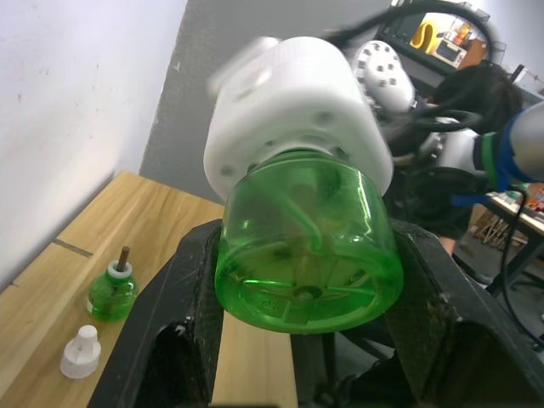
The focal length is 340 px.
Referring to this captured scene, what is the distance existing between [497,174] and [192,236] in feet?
0.903

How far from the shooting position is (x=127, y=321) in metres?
0.061

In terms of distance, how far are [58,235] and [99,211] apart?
0.056 meters

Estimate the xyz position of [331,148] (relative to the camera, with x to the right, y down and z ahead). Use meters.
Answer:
(0.018, -0.015, 0.097)

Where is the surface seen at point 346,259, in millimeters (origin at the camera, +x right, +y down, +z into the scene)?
(15, 12, 67)

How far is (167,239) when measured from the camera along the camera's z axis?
1.441 feet

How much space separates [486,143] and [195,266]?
284 millimetres

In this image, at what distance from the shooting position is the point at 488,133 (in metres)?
0.294

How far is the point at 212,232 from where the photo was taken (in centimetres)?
8.3

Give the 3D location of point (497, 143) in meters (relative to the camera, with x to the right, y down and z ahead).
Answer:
(0.182, -0.045, 0.264)

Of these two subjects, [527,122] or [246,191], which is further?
[527,122]

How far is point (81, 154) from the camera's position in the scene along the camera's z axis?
0.389 metres

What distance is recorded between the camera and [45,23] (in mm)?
253

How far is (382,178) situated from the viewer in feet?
0.364

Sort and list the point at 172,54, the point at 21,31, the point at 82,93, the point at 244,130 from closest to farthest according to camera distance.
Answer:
the point at 244,130, the point at 21,31, the point at 82,93, the point at 172,54

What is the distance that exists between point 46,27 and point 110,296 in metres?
0.221

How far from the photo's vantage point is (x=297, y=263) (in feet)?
0.227

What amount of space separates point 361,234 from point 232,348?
1.030 ft

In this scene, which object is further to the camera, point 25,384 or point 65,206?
point 65,206

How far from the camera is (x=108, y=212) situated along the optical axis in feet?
1.437

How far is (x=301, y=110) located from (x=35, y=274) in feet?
1.111

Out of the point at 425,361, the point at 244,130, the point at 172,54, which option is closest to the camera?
the point at 425,361

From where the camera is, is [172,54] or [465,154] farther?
[172,54]
